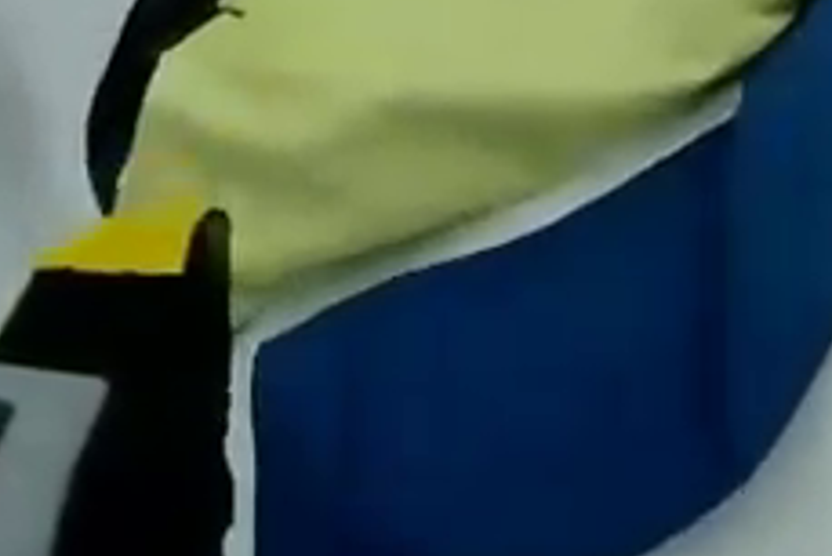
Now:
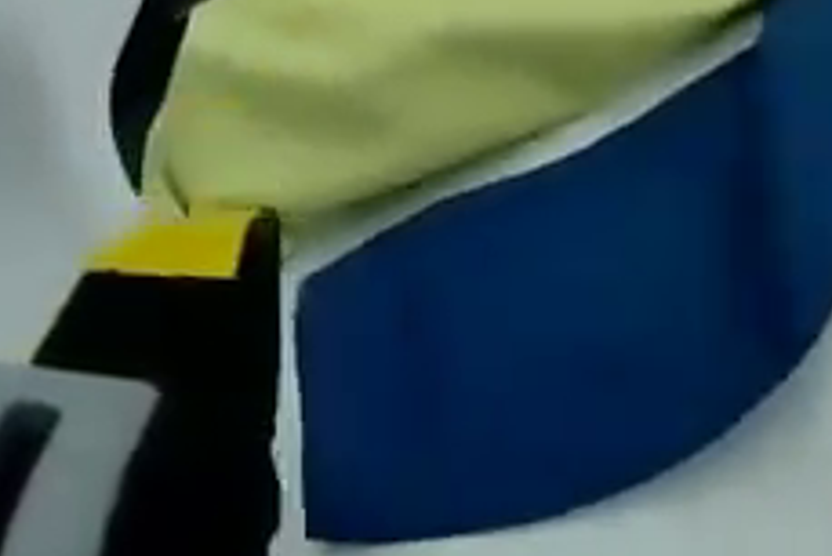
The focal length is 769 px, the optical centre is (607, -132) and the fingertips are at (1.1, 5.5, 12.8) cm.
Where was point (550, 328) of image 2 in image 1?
[508, 414]
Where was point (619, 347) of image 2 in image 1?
[578, 437]
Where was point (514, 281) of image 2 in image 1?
[472, 363]
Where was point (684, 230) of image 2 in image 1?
[650, 318]
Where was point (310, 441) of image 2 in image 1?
[265, 508]
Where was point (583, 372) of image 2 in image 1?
[540, 461]
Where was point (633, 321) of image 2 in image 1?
[593, 412]
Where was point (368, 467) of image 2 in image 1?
[326, 536]
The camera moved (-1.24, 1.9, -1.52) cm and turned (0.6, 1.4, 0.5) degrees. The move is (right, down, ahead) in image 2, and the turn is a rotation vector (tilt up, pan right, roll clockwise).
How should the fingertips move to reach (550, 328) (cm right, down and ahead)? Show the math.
Same point in image 1: (508, 414)
Lens distortion: too large to triangulate
Depth ≈ 15.5 cm
Right of the camera ≈ -1.3 cm
Down from the camera ≈ 10.7 cm
Offset = (right, down, depth) - fingertips = (-1.3, 10.7, 15.5) - (1.1, 5.5, 12.8) = (-2.4, 5.2, 2.7) cm
If I closed now, would that point be between the fingertips? no
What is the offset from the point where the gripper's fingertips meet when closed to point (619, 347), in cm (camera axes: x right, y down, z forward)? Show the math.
Same point in image 1: (578, 437)
Lens distortion: too large to triangulate
Depth ≈ 14.7 cm
Right of the camera ≈ 0.3 cm
Down from the camera ≈ 10.6 cm
Offset = (right, down, depth) - fingertips = (0.3, 10.6, 14.7) - (1.1, 5.5, 12.8) = (-0.8, 5.1, 1.9) cm
If I closed now, would that point be between the fingertips? no
